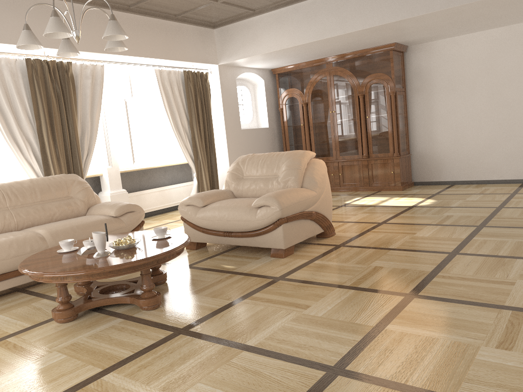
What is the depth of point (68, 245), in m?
3.262
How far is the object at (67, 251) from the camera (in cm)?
329.6
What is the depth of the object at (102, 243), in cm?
302.9
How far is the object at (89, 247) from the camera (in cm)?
317.6
